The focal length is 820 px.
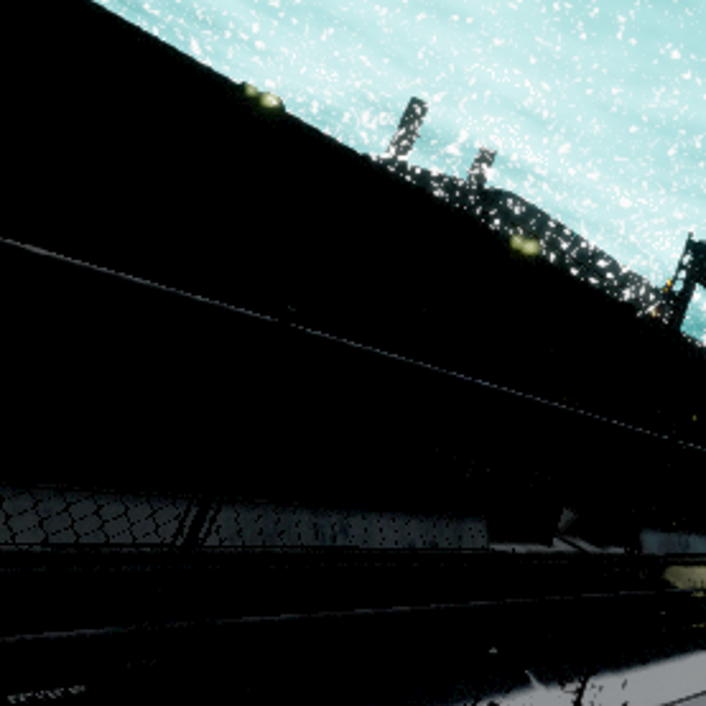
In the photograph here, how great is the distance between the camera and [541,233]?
243 feet

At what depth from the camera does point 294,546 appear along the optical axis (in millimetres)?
6109

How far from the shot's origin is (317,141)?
17.4 feet

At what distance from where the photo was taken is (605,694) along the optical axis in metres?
9.76

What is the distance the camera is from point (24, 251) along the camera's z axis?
11.5ft
